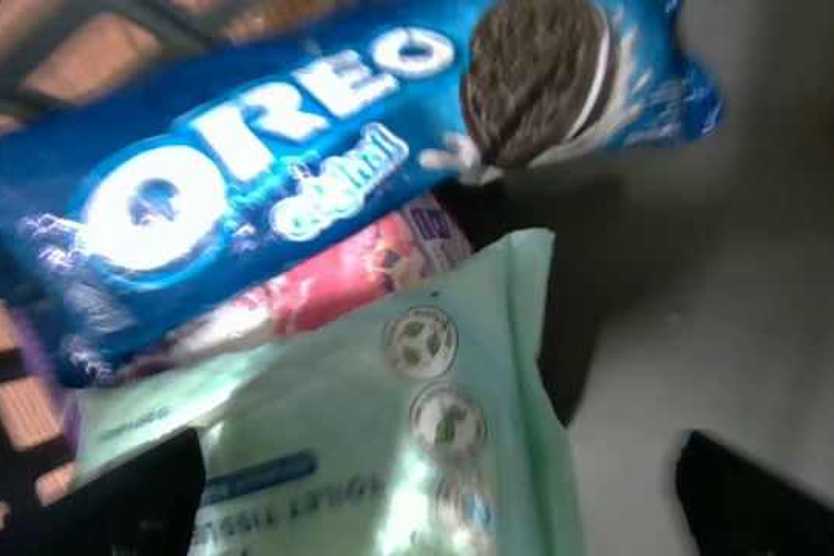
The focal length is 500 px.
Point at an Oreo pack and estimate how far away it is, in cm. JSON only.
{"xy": [175, 187], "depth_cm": 10.2}
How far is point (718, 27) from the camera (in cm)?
14.2
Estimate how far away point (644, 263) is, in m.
0.153
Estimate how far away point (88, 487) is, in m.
0.068
